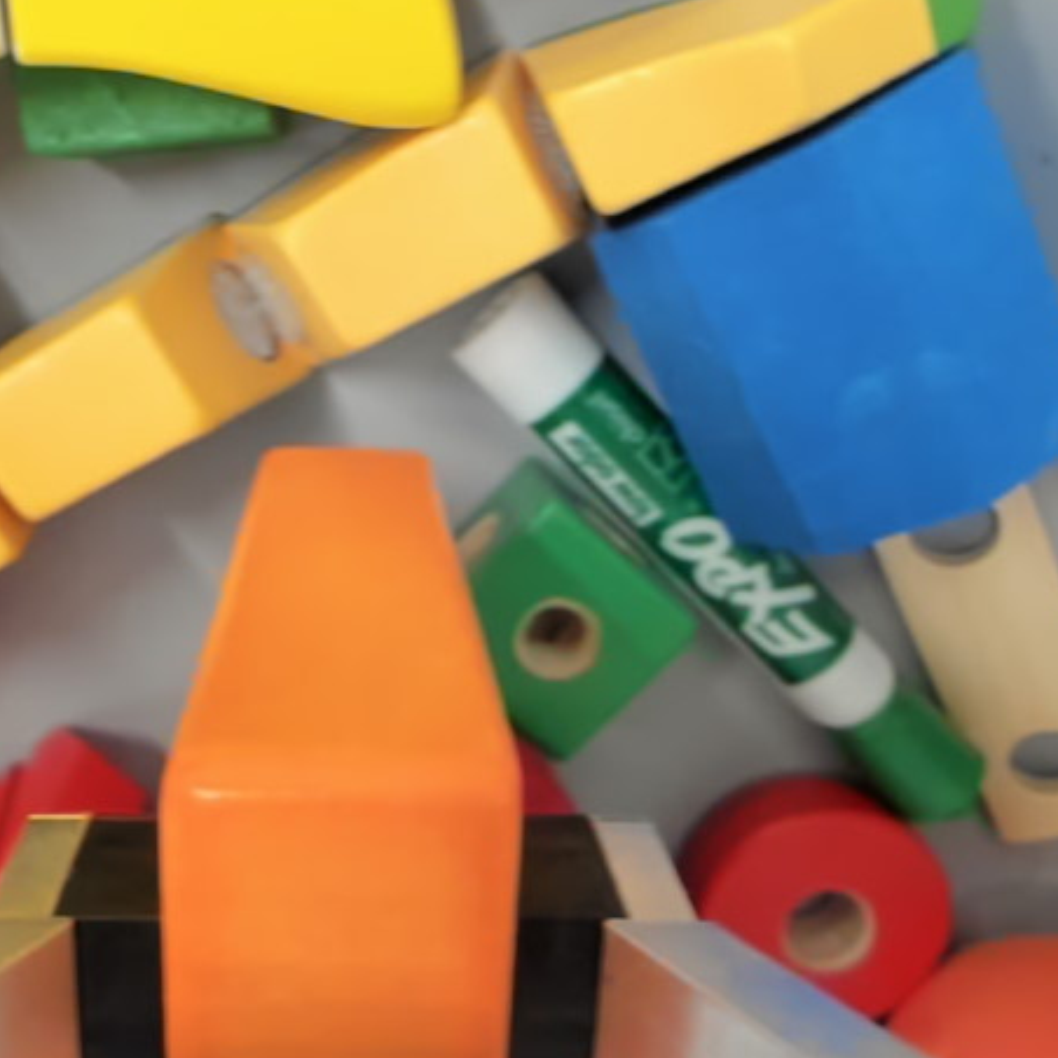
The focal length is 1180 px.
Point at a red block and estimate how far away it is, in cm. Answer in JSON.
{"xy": [66, 780], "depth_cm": 19.7}
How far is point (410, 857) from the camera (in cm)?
8.3
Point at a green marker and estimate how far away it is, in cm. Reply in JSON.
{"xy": [527, 354], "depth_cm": 18.2}
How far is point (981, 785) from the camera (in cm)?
21.7
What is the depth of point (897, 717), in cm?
20.2
